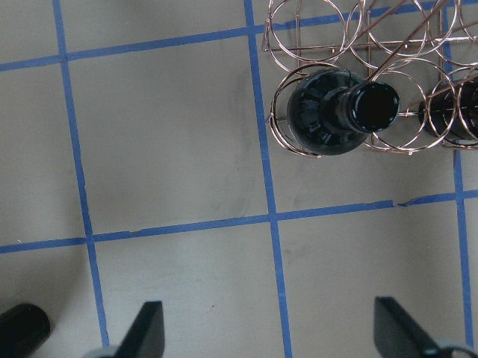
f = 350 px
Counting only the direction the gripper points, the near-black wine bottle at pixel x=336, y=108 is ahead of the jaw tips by 6.7 centimeters.
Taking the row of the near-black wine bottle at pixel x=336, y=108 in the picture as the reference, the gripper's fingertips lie below it.
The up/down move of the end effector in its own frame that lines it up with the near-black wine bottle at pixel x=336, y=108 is 9.8 centimeters up.
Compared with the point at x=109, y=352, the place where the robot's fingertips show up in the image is higher.
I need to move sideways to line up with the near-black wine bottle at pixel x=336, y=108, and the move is 4.8 centimeters right.
